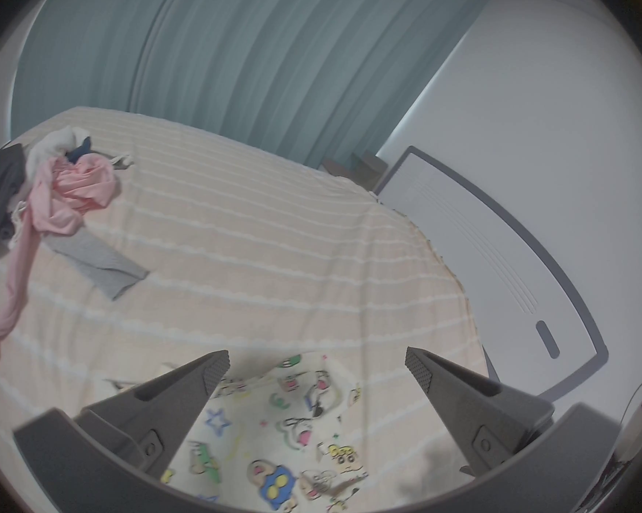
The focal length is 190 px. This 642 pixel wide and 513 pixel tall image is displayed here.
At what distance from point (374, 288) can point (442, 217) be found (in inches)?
26.57

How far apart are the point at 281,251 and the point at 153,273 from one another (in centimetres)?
25.8

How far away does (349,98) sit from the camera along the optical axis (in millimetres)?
1048

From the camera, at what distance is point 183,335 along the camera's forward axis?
0.202m

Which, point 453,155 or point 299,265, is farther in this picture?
point 453,155

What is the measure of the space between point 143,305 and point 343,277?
0.397 metres

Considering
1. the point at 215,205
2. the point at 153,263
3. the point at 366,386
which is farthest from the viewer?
the point at 215,205

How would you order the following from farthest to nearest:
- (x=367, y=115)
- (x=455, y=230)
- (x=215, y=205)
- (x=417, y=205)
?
(x=367, y=115), (x=417, y=205), (x=455, y=230), (x=215, y=205)

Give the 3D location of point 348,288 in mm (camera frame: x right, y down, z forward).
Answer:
(64, 75, 437)

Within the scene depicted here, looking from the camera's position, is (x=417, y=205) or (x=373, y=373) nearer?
(x=373, y=373)

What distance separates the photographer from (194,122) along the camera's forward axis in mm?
876

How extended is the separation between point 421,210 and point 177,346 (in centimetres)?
114.7

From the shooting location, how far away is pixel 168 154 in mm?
461

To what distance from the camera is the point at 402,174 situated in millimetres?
1124

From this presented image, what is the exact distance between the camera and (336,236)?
1.921 ft

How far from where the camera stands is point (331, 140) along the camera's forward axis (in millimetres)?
1281

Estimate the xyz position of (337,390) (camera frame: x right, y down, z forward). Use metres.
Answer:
(0.024, 0.188, 0.230)

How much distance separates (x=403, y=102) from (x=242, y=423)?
177.5cm

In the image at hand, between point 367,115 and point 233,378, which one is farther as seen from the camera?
point 367,115

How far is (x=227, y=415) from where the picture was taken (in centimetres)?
13.9

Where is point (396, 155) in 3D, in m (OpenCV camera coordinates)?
(0.541, -0.717, 1.206)

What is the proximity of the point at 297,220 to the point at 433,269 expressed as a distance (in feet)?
1.583

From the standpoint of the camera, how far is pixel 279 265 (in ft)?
1.266
